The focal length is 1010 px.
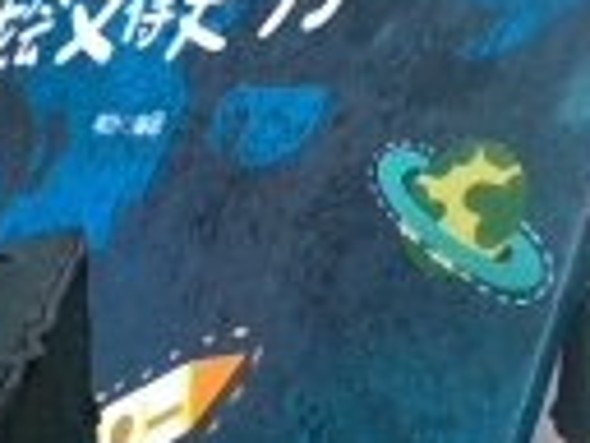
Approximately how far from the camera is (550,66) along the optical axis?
10.9cm

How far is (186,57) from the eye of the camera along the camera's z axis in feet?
0.616

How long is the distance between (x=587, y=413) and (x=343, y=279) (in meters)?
0.037

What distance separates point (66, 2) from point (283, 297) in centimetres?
12.6

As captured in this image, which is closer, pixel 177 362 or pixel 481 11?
pixel 481 11

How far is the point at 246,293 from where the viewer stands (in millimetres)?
143

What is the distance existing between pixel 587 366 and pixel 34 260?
0.171 feet

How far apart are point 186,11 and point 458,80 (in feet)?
0.280

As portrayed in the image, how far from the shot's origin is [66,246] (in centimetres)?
9.5

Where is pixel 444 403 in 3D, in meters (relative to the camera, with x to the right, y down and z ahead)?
(0.014, 0.017, 0.095)

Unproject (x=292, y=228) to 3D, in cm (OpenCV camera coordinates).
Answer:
(-0.1, 0.1, 14.1)

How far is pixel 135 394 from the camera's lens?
0.510 feet

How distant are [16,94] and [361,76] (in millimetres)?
109

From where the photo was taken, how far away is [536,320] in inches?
3.64

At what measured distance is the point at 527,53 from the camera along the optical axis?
0.373 feet

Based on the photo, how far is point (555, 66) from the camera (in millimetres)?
108

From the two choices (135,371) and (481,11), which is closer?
(481,11)

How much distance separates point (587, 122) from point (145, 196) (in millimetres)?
96

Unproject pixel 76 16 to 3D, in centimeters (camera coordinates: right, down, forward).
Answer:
(-4.9, -4.6, 22.4)

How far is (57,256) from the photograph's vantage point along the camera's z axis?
9.3cm
